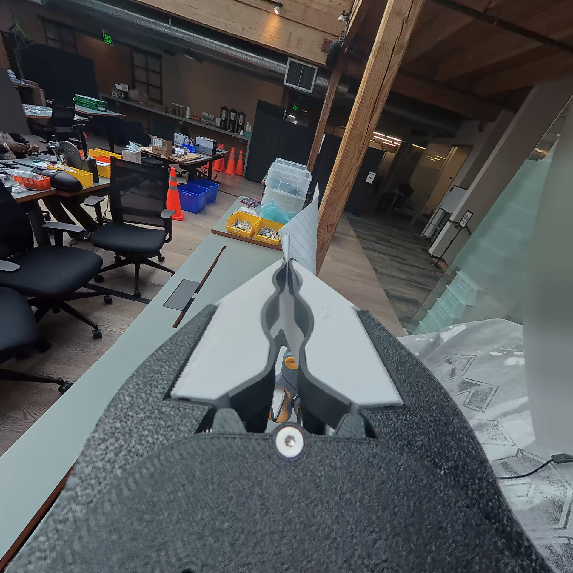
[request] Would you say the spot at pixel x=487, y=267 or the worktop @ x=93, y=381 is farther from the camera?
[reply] the spot at pixel x=487, y=267
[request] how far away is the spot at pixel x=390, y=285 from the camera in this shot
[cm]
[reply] around 374.4 centimeters
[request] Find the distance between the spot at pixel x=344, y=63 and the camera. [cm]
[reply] around 495.0 centimeters
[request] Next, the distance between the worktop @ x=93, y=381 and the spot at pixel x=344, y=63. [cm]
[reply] around 668.7 centimeters
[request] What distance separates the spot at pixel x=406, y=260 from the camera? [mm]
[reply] around 4940 millimeters
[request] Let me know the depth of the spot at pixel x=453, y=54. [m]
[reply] around 4.370 meters
